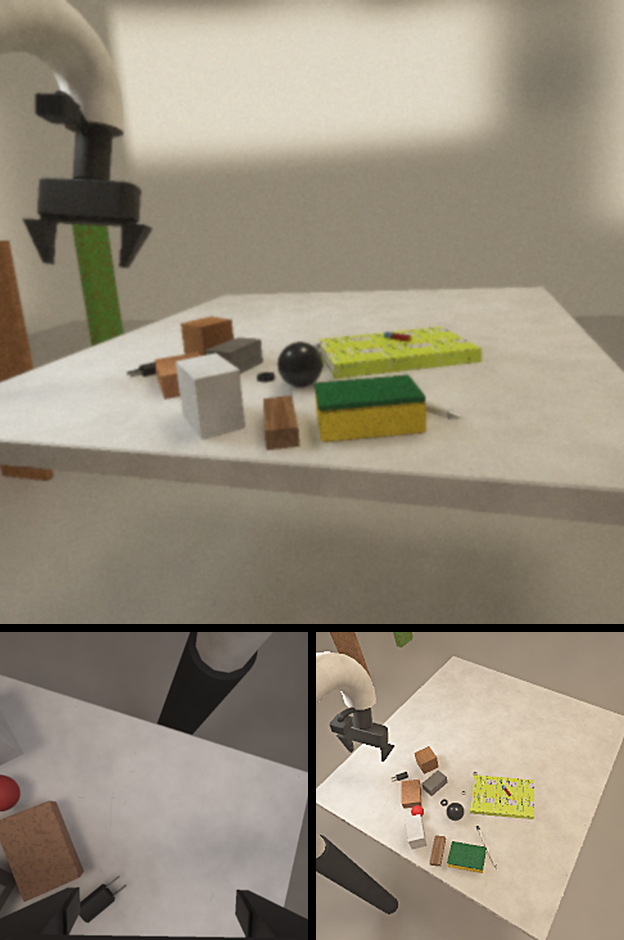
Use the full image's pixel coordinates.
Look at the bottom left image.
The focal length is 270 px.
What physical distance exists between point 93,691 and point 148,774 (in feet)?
3.46

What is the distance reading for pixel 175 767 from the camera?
0.34 metres

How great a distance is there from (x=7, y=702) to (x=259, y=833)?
1.125ft

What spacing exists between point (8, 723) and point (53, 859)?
0.17 m

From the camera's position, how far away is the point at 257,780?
0.35 meters

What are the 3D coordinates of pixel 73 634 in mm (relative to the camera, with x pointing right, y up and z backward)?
(-372, 699, -1274)

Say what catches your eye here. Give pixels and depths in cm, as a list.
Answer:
- box (39, 849): 28.4 cm
- plug (98, 902): 29.9 cm

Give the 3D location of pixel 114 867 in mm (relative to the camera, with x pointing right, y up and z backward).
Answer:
(-46, -95, -320)

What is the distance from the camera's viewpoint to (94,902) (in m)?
0.30

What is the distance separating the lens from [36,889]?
0.920 feet

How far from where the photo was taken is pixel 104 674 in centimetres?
127.3

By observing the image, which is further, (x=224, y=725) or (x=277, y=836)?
(x=224, y=725)

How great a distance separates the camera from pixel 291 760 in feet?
4.37

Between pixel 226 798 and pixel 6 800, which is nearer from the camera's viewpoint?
pixel 6 800

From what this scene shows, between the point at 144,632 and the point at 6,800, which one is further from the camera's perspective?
the point at 144,632

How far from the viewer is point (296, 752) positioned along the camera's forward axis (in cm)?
133.8

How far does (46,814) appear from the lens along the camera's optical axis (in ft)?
0.94

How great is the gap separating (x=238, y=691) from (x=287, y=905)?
3.410 feet
